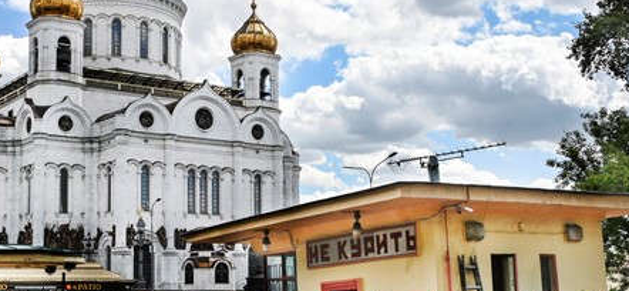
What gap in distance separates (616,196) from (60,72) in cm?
5361

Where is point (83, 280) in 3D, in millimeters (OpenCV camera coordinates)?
(-12263, 7146, 55364)

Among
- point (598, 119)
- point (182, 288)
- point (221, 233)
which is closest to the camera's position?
point (221, 233)

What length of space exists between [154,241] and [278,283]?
4516cm

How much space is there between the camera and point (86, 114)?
64565 millimetres

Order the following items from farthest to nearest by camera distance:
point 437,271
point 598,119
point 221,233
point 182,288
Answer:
1. point 182,288
2. point 598,119
3. point 221,233
4. point 437,271

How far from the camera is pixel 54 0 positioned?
64.4 meters

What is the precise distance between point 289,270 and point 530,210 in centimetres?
447

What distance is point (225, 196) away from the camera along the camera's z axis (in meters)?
67.1

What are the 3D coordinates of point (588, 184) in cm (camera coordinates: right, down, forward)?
(970, 139, 3847)

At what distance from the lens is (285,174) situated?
7535 cm

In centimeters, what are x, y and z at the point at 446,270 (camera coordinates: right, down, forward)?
(172, 163, 1403)

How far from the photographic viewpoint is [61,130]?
6359cm

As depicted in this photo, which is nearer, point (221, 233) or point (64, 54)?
point (221, 233)

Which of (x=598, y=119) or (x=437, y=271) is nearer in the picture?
(x=437, y=271)

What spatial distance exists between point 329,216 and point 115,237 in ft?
156

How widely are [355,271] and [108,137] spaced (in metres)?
49.7

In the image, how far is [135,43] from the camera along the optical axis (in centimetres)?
7083

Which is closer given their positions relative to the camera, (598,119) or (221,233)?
(221,233)

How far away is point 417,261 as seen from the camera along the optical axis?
566 inches

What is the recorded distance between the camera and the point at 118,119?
207 feet

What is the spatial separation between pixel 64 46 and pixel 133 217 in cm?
1195

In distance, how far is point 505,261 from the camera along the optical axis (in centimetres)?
1486
